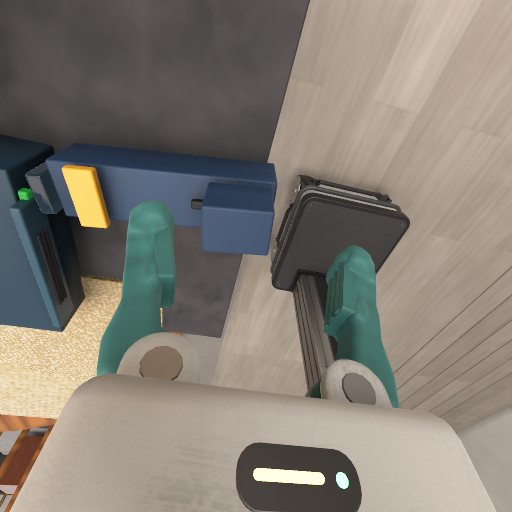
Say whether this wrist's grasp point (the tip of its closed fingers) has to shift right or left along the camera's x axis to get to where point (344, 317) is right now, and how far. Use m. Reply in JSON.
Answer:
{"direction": "right", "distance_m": 0.031}

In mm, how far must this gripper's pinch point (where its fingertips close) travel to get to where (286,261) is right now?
927

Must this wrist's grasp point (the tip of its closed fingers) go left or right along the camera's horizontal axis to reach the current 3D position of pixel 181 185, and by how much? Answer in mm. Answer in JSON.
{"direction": "left", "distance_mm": 61}

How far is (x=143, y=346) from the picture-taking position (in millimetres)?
64

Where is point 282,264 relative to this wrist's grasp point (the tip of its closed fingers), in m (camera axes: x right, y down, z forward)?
(0.104, 0.039, 0.929)

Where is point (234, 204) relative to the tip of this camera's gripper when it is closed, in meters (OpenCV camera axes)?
(-0.016, -0.031, 0.068)

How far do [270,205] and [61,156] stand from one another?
16.9cm

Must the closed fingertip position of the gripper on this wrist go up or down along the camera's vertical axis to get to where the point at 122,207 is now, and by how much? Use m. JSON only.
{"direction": "up", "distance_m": 0.035}

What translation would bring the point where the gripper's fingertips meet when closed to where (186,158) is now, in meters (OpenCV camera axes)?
(-0.061, -0.080, 0.113)

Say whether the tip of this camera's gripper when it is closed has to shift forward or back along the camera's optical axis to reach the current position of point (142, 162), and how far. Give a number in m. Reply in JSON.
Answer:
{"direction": "forward", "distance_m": 0.096}

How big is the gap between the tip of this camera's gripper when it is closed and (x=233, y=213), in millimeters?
71

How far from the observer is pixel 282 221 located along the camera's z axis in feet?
3.640

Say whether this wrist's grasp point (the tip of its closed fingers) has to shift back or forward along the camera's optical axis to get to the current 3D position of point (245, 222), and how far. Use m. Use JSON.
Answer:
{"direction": "forward", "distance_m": 0.070}

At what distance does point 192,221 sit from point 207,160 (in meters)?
0.056

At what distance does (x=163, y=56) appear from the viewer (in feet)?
0.658

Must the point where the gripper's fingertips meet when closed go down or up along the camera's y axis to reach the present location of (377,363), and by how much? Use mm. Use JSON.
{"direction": "down", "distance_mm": 38}

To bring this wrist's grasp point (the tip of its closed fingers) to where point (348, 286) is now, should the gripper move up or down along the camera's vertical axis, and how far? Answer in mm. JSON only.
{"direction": "down", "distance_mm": 18}

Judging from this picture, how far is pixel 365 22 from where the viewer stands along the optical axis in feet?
2.590

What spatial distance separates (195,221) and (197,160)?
2.09 inches

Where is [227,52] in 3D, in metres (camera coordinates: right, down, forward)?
(-0.021, -0.151, 0.199)
